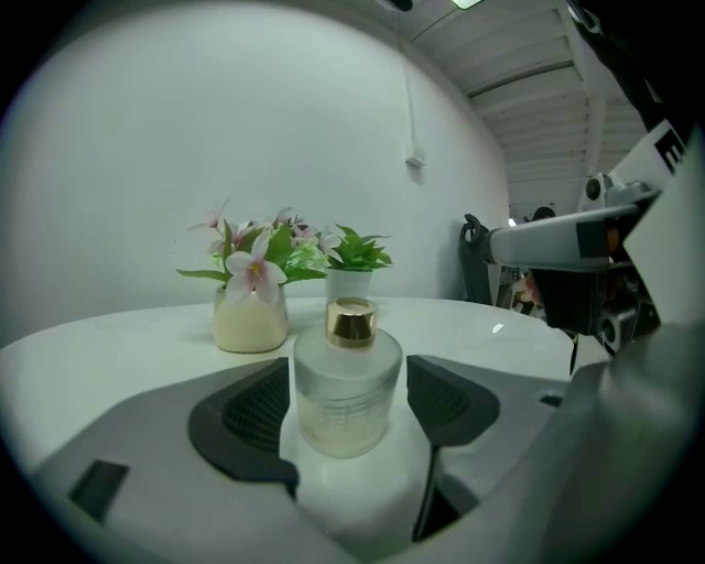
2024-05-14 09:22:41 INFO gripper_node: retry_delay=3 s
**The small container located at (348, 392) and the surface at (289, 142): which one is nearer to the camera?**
the small container located at (348, 392)

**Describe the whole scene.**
A wide-angle view shows a rounded white table against a white wall, with a gold-topped clear jar between two gripper fingers. Behind the jar are a pale vase of pink and white flowers and a white pot of green leaves. On the right, robotic equipment stands in front of a room with a white ceiling.

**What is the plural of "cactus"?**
Cacti or cactuses

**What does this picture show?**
A gripper's two fingers are on either side of a clear jar with a gold top, on a white table with potted plants behind it.

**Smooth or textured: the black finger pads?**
Textured

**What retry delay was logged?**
The logged retry delay was 3 s.

